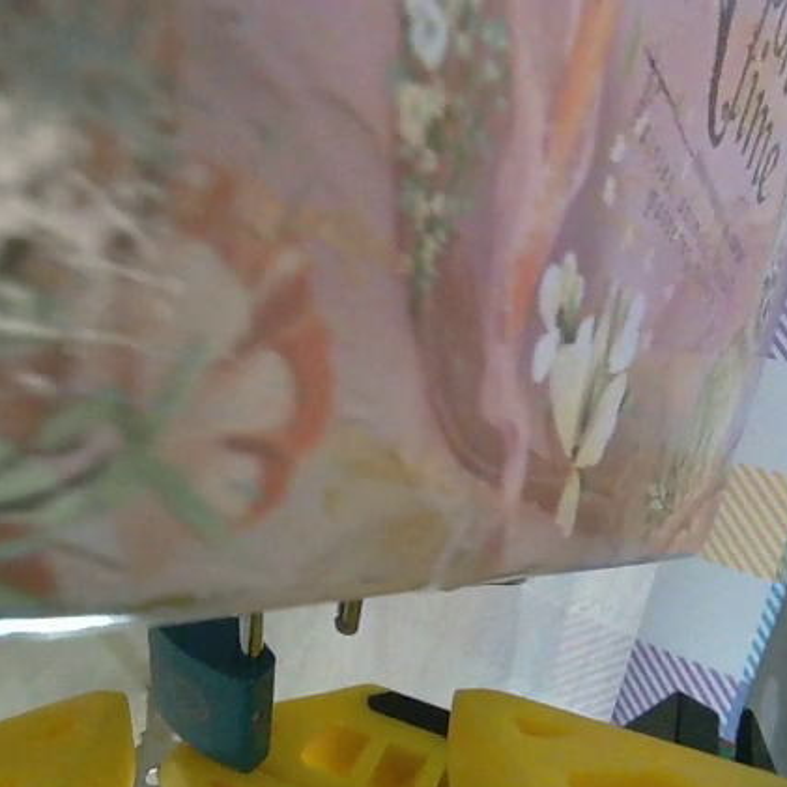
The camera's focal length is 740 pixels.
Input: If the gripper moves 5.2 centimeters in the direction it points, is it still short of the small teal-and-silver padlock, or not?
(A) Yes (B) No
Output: (B) No
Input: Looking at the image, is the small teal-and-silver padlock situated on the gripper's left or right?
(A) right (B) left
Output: (B) left
